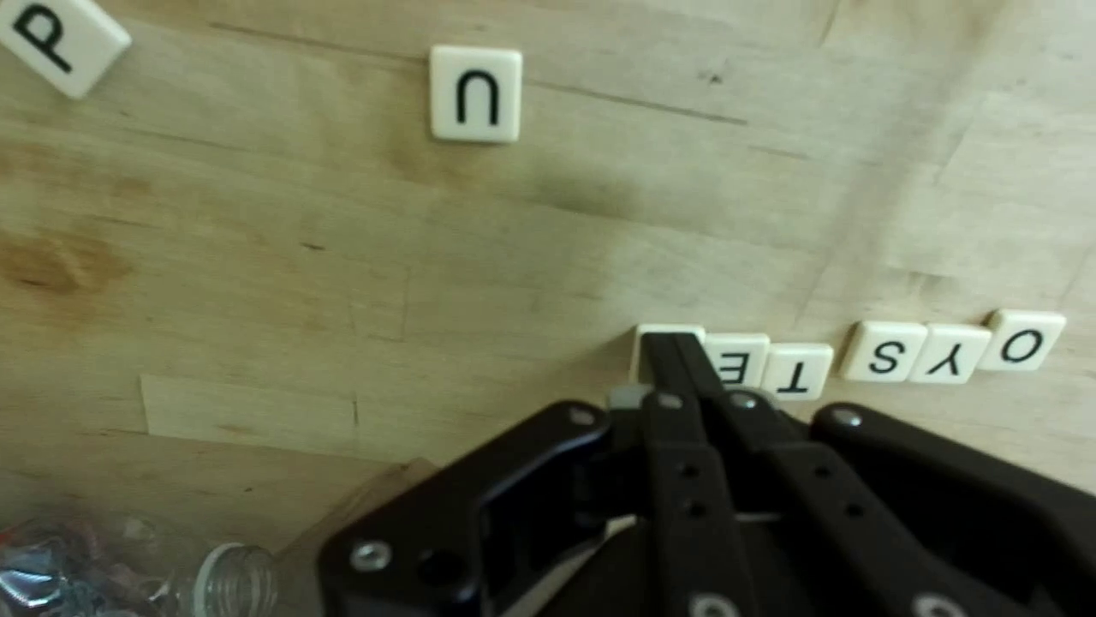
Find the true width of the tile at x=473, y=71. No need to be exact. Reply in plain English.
I'd say 2 centimeters.

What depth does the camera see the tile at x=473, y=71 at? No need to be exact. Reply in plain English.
13 centimeters from the camera.

